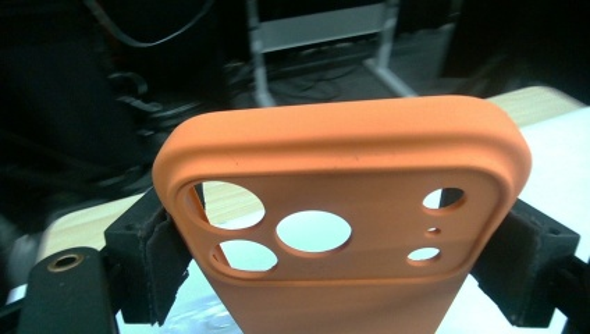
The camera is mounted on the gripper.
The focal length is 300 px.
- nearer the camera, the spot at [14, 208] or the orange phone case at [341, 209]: the orange phone case at [341, 209]
